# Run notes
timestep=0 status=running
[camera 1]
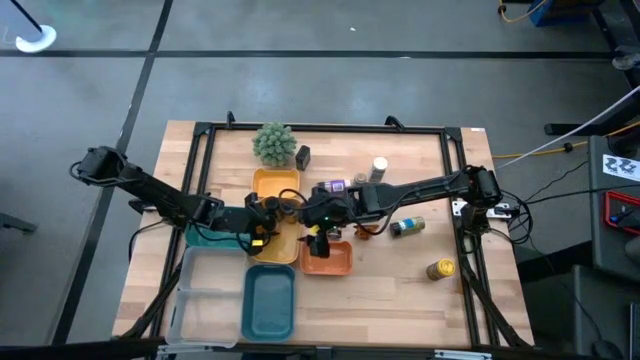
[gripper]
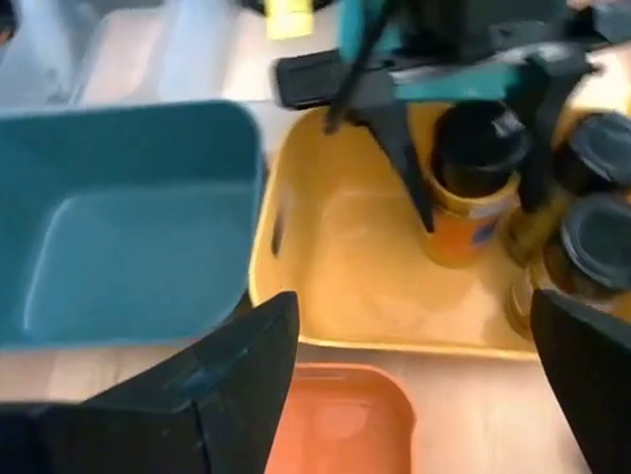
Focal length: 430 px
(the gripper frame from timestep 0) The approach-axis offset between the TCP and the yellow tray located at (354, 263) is 0.181 m.
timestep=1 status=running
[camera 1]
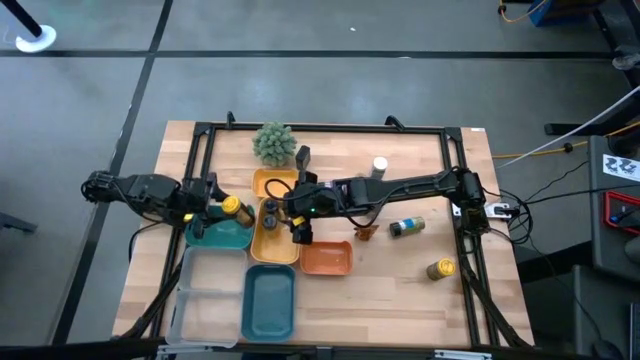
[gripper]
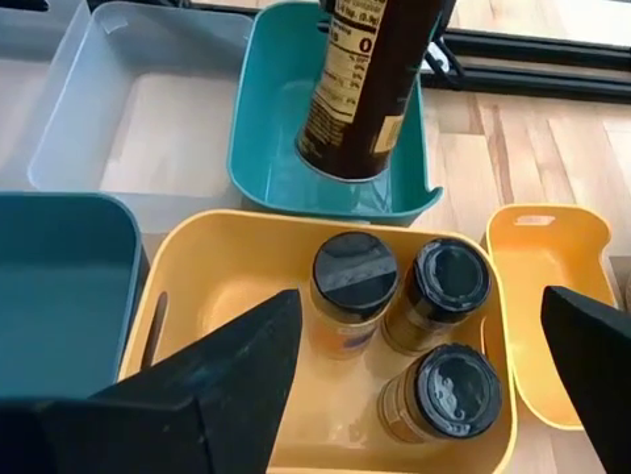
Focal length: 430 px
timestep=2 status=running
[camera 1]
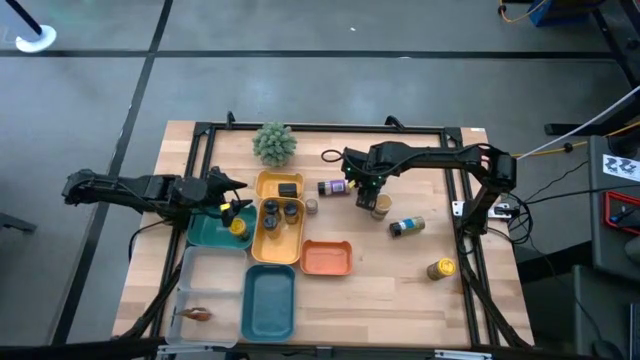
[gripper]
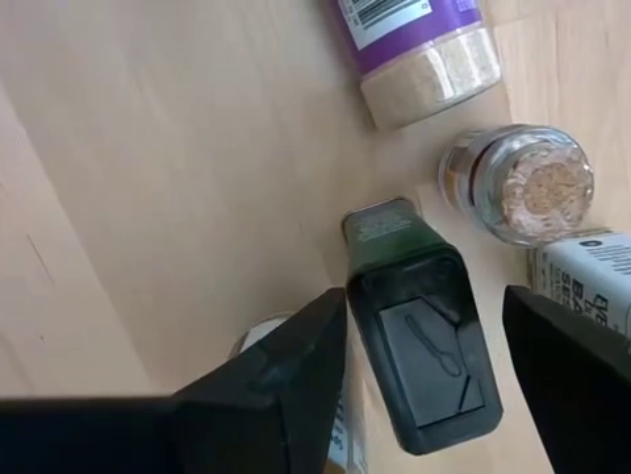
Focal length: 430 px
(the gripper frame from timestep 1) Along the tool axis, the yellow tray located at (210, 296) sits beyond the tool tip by 0.172 m.
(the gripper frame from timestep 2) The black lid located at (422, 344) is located 0.010 m from the end effector's fingertips.
